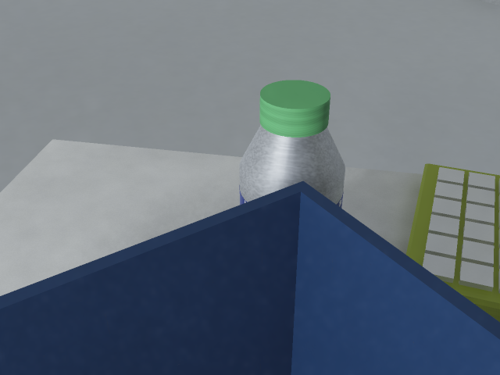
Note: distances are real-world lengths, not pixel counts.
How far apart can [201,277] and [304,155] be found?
0.302 ft

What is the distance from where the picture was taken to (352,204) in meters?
0.387

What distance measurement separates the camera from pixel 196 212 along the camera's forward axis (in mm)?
380

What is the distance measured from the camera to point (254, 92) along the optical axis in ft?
7.258

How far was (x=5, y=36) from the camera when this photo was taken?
9.025 ft

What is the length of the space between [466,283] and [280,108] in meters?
0.140

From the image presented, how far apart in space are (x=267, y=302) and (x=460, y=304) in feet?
0.242

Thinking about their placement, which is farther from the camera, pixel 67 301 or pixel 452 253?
pixel 452 253

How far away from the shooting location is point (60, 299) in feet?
0.491

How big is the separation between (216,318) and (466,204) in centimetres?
22.3

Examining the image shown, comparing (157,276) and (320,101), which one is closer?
(157,276)

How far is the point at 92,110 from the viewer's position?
2087mm

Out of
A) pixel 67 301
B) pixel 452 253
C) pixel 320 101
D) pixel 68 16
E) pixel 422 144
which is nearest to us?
pixel 67 301

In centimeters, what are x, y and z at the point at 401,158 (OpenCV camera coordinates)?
(45.9, -8.7, 179.9)

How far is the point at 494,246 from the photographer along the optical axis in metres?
0.328

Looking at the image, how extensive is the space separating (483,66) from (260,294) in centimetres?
247.8

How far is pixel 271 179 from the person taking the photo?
0.253m

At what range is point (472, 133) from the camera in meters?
1.933

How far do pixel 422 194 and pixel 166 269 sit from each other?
0.245 m

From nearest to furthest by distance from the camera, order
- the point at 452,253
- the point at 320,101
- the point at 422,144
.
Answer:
the point at 320,101, the point at 452,253, the point at 422,144

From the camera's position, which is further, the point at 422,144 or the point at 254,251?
the point at 422,144

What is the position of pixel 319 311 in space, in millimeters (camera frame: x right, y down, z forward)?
(23, 41, 196)

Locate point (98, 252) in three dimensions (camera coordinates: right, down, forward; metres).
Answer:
(-0.088, 0.038, 0.346)
